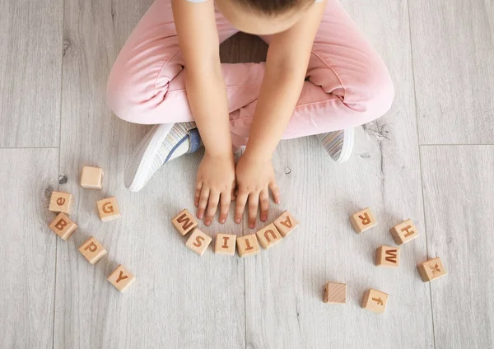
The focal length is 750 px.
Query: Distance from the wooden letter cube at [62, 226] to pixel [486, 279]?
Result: 0.76 metres
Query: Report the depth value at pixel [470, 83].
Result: 1.45 metres
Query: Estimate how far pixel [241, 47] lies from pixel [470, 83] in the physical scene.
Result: 0.45 metres
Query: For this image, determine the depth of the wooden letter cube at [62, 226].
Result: 1.31 metres
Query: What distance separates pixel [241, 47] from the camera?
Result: 1.41 metres
